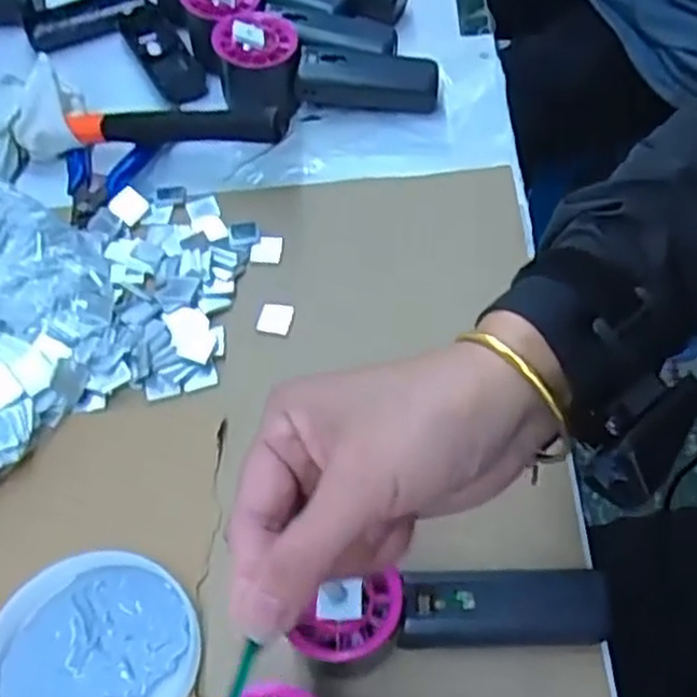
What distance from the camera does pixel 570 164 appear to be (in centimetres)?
104.8

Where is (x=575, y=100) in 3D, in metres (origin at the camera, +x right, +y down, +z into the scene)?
(0.277, -0.294, 0.958)

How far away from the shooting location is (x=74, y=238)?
21.08 inches

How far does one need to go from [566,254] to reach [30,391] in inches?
12.52

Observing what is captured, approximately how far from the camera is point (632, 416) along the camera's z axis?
318 mm

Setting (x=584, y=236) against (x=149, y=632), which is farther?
(x=149, y=632)

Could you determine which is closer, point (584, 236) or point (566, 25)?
point (584, 236)

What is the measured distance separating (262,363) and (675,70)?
658 millimetres

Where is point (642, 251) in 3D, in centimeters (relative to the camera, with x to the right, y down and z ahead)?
(12.1, -3.9, 31.4)

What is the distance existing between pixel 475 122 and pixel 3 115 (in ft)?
1.10

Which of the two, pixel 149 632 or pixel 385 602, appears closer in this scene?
pixel 385 602

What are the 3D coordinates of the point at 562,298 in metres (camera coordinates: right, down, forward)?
(0.087, -0.019, 0.312)

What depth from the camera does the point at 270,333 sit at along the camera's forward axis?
19.90 inches

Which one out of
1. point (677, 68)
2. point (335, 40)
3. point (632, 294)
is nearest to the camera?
point (632, 294)

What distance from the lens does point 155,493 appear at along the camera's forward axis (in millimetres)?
449

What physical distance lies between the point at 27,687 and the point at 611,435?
30.2cm

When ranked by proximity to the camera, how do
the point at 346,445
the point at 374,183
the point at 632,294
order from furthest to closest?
the point at 374,183 → the point at 632,294 → the point at 346,445

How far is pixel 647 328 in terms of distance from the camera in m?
0.32

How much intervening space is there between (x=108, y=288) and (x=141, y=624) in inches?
8.53

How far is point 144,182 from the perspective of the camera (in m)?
0.59

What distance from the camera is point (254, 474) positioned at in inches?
11.35

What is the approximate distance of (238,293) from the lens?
0.53 metres

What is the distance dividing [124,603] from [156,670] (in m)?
0.04
